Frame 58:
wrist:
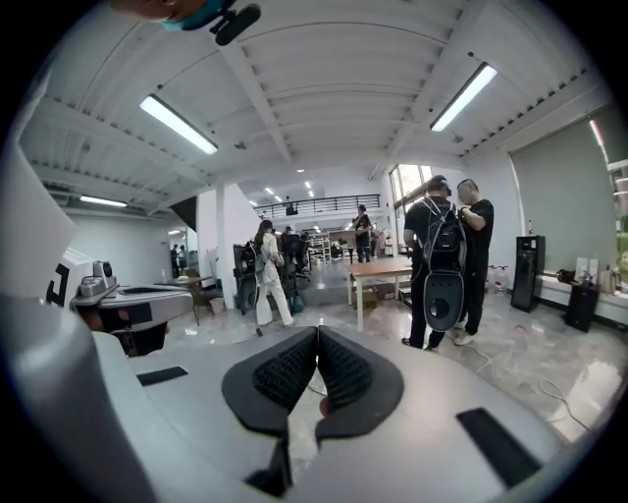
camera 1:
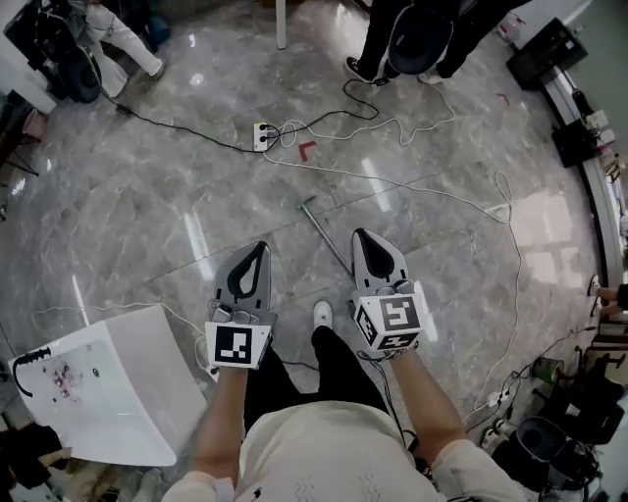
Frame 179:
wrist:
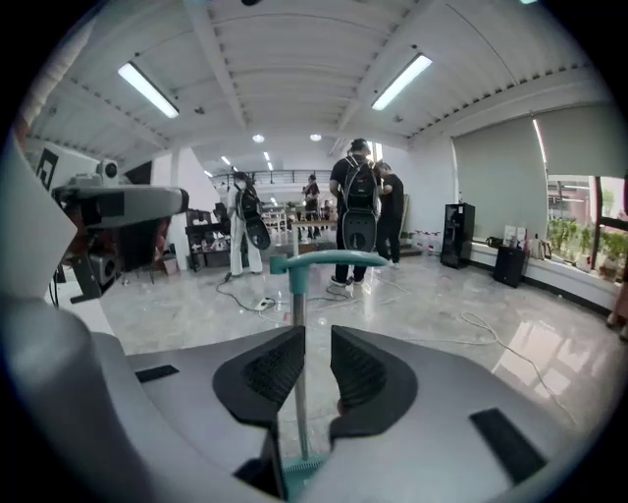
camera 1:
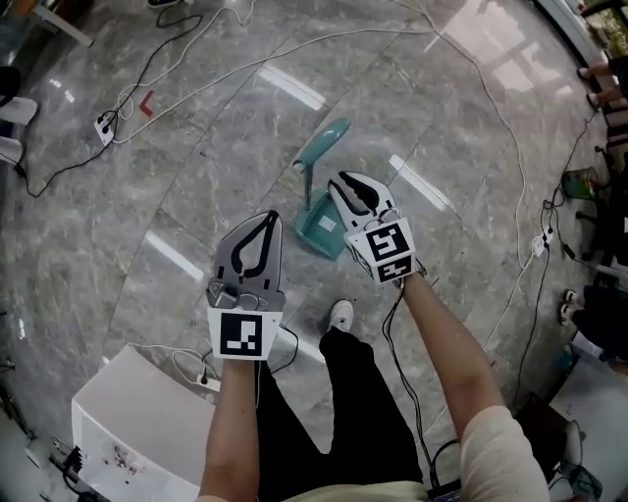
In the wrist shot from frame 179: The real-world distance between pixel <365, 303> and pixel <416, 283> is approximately 86 cm.
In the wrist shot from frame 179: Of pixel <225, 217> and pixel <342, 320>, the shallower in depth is pixel <342, 320>.
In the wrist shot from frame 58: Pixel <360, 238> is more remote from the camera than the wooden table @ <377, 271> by 182 cm.
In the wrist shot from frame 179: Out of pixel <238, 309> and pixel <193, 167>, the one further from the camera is pixel <193, 167>.
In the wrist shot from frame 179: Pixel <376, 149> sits 451 cm from the camera.
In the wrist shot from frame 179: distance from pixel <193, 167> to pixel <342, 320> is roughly 484 cm
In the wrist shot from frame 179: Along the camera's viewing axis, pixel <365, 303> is 134 cm out.
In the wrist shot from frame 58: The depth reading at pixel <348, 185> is 548 cm.
